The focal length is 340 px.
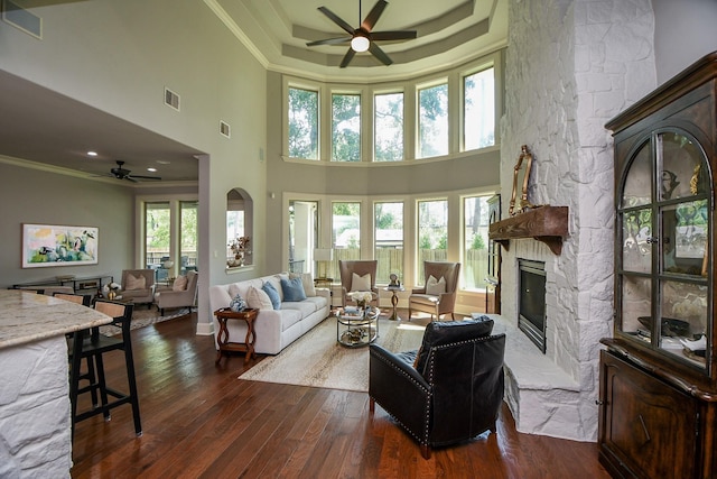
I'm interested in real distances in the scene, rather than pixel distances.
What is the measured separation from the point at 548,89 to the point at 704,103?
5.49 feet

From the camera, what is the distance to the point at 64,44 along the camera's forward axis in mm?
3225

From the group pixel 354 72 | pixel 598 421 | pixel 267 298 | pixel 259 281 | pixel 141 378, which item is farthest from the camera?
pixel 354 72

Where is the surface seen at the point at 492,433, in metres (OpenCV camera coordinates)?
(1.02, 1.47, 2.56)

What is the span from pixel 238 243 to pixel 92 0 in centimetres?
426

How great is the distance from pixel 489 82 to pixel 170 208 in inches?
312

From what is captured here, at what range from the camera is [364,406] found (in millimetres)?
3006

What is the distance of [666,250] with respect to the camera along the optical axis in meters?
1.85

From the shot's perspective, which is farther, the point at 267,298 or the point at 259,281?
the point at 259,281

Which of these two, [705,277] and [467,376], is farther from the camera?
[467,376]

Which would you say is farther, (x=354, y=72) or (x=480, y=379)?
(x=354, y=72)

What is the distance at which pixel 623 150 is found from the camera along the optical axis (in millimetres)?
2193

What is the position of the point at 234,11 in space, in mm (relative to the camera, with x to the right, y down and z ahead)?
(-2134, -3919, 5812)

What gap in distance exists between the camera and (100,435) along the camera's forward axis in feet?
8.30

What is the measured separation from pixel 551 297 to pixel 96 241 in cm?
920

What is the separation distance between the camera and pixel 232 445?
7.91 feet

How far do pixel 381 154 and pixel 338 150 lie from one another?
3.30 feet

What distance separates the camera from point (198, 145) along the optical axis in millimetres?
5223

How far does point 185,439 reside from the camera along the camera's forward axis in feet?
8.17

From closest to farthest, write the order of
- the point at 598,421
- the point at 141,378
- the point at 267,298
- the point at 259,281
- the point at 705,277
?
the point at 705,277 → the point at 598,421 → the point at 141,378 → the point at 267,298 → the point at 259,281

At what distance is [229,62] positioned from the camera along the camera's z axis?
6023 millimetres

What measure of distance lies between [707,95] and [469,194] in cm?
529

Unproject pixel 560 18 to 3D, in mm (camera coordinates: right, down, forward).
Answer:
(1673, -1826, 2791)
